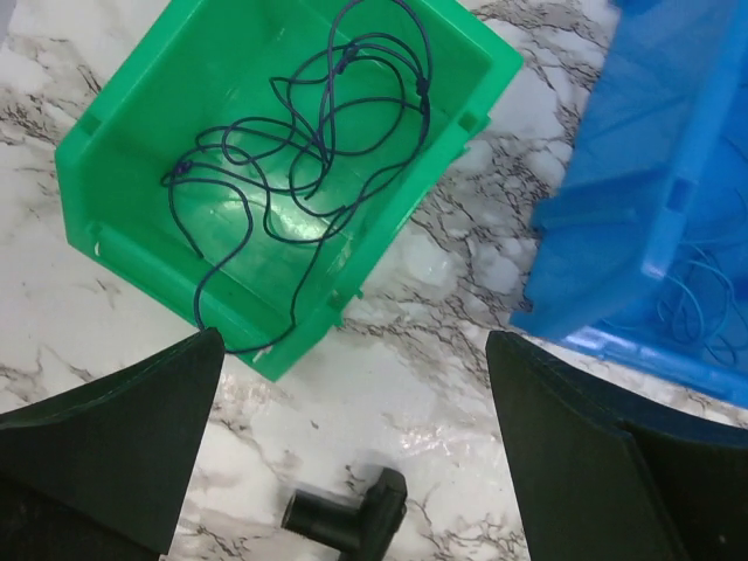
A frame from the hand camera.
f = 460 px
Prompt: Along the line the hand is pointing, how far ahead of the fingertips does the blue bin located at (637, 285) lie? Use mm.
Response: 25 millimeters

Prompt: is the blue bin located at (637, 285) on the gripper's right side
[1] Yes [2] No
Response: 1

